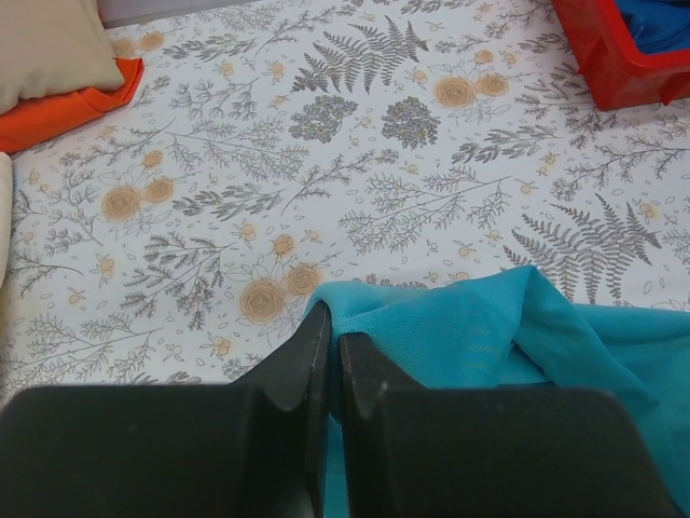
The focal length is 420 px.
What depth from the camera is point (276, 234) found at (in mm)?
397

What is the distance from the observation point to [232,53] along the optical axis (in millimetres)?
475

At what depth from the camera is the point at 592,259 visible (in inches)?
14.47

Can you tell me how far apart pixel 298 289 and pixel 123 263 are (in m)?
0.171

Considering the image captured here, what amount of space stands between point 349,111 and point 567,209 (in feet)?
0.759

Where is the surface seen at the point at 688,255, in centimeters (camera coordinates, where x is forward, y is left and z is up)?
(36.3, -30.6, 0.7)

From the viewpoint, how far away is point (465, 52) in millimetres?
452

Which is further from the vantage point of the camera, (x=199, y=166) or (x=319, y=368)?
(x=199, y=166)

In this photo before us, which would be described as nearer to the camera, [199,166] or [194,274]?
[194,274]

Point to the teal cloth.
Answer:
(474, 335)

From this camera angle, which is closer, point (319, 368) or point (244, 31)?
point (319, 368)

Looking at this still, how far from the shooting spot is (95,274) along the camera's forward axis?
0.397 metres

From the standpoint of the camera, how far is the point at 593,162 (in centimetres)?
39.8

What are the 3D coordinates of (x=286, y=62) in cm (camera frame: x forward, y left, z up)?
(46.4, 5.5, 22.1)

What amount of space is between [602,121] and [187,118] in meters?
0.423

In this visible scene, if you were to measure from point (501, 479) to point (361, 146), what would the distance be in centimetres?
41.4

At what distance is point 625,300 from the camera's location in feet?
1.160

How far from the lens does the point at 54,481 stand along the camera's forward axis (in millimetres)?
29
